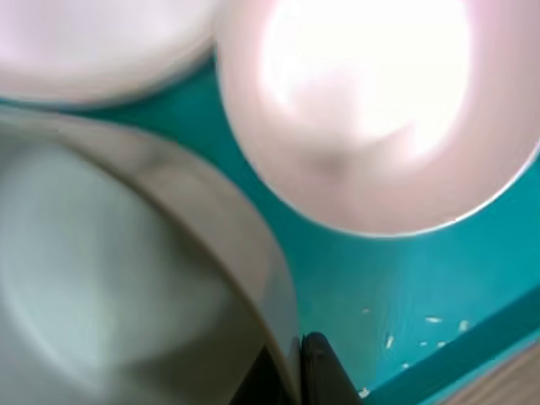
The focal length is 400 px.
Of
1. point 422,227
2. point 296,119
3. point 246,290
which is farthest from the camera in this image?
point 296,119

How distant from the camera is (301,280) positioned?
198 mm

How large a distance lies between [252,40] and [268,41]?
1.1cm

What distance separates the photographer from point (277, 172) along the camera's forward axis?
0.151m

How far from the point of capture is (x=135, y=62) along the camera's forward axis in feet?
0.540

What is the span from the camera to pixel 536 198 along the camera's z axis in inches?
7.34

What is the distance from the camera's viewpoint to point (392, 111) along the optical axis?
17.1cm

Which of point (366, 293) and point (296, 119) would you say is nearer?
point (296, 119)

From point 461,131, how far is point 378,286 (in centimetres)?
8.4

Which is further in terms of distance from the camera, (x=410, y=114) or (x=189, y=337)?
(x=410, y=114)

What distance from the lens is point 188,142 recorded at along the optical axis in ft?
0.600

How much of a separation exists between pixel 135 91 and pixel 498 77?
0.459 ft

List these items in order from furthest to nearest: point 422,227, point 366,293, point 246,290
1. point 366,293
2. point 422,227
3. point 246,290

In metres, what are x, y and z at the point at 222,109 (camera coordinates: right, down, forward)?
(-0.020, -0.040, 0.179)

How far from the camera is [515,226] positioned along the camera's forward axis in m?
0.190

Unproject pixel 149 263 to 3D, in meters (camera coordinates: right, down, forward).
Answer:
(-0.036, 0.019, 0.125)

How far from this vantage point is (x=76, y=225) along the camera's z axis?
0.123 m

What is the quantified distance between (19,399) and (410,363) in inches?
6.86

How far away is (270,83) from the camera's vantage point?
16.2 centimetres

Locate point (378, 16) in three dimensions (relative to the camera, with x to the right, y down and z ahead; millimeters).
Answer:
(44, -75, 160)

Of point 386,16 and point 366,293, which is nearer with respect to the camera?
point 386,16

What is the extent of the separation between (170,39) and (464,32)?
115mm

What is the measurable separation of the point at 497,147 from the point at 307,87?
0.078 meters
